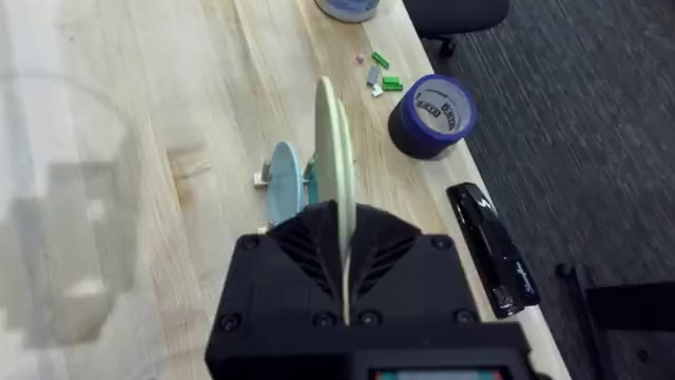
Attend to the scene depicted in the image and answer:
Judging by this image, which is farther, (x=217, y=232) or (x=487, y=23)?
(x=487, y=23)

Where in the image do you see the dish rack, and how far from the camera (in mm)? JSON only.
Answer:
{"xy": [262, 176], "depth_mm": 479}

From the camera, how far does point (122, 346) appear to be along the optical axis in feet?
1.30

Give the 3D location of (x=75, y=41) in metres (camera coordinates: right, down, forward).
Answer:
(-0.337, -0.180, 0.486)

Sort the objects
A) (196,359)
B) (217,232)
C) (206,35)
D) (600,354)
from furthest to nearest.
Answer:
(600,354)
(206,35)
(217,232)
(196,359)

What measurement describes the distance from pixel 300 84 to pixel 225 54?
109mm

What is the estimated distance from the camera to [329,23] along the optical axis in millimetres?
589

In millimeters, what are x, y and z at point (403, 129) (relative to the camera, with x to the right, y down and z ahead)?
(81, -73, 511)

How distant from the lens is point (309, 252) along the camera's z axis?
148 millimetres

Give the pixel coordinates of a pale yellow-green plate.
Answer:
(332, 148)

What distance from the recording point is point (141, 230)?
1.428 ft

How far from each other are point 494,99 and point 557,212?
0.57 m

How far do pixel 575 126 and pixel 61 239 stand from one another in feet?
6.65

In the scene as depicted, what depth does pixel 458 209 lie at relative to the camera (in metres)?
0.53

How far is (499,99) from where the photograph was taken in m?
1.77

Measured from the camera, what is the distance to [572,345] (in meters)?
1.47

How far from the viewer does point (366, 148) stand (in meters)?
0.54

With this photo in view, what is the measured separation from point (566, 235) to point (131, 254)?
1.68m
